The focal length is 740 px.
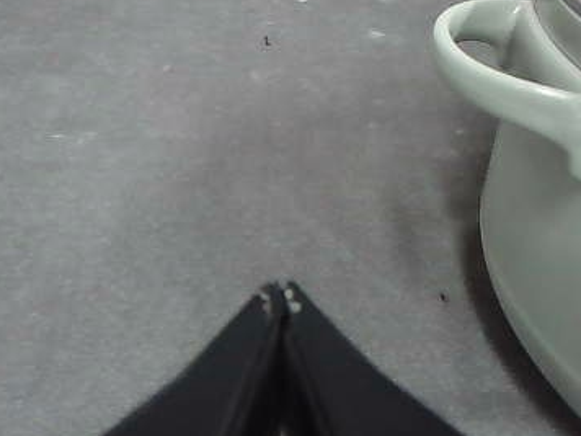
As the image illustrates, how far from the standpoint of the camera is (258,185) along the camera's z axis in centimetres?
36.9

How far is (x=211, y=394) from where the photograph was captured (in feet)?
0.302

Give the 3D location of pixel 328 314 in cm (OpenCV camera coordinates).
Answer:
(1.5, 3.8, 30.0)

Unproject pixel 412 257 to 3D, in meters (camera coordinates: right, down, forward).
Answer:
(0.053, 0.017, 0.328)

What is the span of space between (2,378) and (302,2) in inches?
15.10

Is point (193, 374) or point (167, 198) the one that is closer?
point (193, 374)

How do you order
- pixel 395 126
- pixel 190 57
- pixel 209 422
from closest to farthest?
1. pixel 209 422
2. pixel 395 126
3. pixel 190 57

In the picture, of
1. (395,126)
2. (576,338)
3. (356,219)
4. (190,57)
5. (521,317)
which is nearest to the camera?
(576,338)

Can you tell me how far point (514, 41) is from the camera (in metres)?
0.236

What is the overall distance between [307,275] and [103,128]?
0.534 ft

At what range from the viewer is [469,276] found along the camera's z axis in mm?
318

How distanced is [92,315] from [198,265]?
0.050 meters

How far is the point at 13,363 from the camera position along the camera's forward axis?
0.911ft

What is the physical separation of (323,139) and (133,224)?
11.9 centimetres

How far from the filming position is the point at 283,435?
0.406 ft

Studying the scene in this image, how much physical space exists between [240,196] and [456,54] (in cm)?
17.4

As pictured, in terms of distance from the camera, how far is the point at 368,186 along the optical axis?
14.52 inches

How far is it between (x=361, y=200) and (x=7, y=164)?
183 mm

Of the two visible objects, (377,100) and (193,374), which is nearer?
(193,374)

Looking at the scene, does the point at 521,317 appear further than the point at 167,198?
No

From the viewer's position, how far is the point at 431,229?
0.343m

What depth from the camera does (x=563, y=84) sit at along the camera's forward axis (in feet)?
0.663

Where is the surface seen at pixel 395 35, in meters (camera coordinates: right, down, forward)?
(0.074, -0.129, 0.516)
